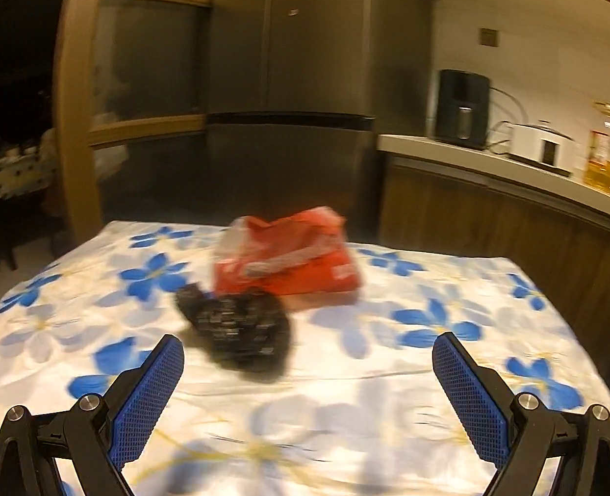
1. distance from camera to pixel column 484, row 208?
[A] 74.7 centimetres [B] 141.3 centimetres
[A]
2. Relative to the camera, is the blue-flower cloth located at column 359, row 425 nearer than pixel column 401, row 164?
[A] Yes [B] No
[A]
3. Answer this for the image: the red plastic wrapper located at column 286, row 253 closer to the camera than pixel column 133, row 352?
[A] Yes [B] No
[B]
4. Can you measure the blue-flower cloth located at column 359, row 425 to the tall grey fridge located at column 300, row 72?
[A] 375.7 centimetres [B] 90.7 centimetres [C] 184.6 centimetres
[B]
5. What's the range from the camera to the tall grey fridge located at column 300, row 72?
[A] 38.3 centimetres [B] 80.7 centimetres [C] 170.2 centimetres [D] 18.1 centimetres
[B]
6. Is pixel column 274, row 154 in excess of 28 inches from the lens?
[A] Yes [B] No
[A]
